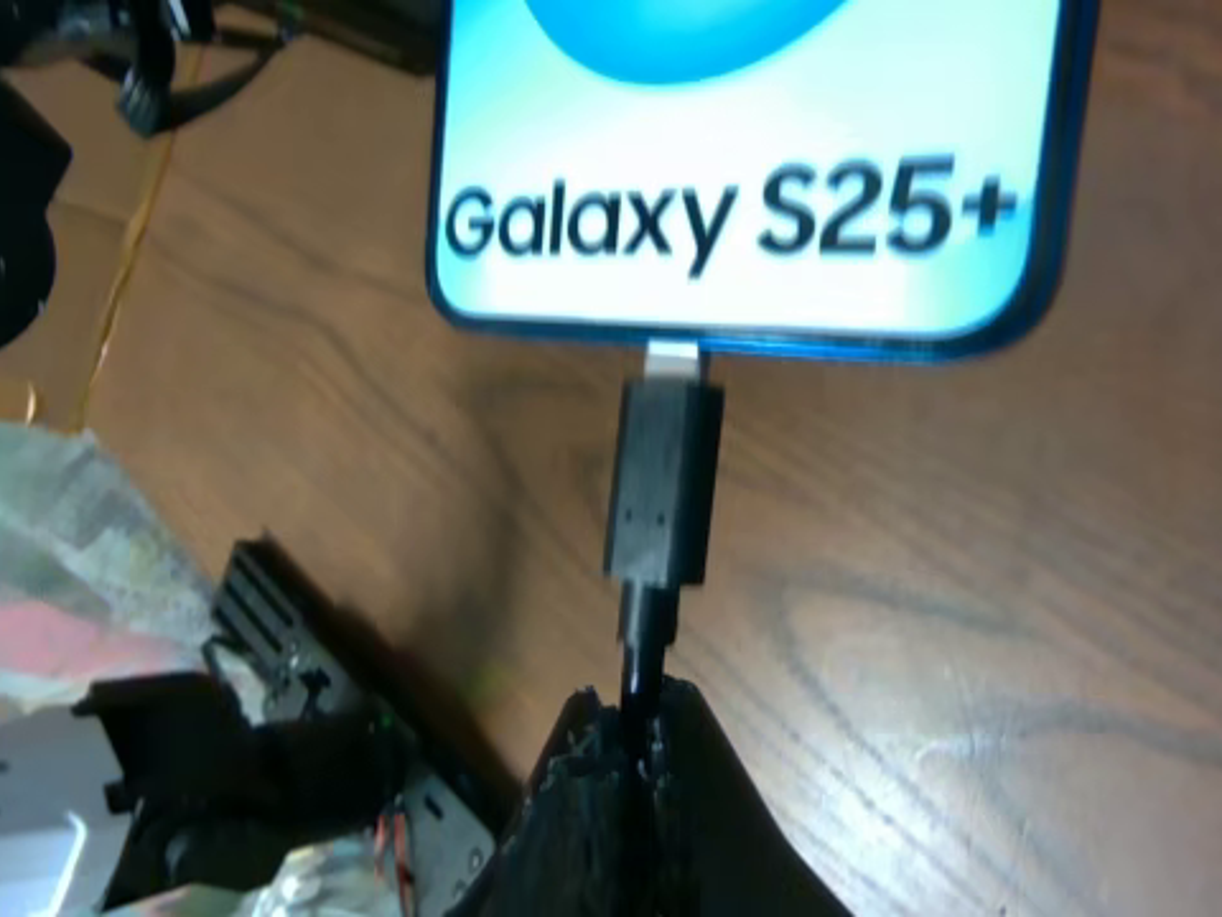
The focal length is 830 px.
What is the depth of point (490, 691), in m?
0.42
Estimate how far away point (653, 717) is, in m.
0.09
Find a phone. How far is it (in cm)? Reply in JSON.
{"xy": [747, 177], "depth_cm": 8.0}
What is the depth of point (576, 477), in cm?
40.7
